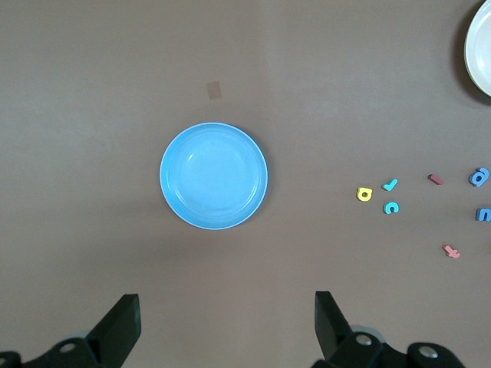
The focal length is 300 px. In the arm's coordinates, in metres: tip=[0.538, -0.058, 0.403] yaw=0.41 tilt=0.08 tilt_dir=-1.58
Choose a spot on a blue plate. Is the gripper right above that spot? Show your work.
Blue plate: pixel (213, 170)
Spot straight below the gripper: (249, 185)
Error right in the picture ≈ -0.068 m
Error up in the picture ≈ 0.029 m
Picture right, in the arm's axes = (cos(yaw), sin(yaw)) = (cos(0.41), sin(0.41)) = (0.917, 0.399)
Picture up, in the arm's axes = (-sin(yaw), cos(yaw)) = (-0.399, 0.917)
Move = error right × picture right + error up × picture up = -0.068 × (0.917, 0.399) + 0.029 × (-0.399, 0.917) = (-0.074, -0.001) m
Target = tip + move = (0.538, -0.058) + (-0.074, -0.001) = (0.464, -0.059) m
Length of the move = √((-0.074)² + (-0.001)²) = 0.074 m
Lined up (within 0.02 m)? 0.074 ≥ 0.02, so no
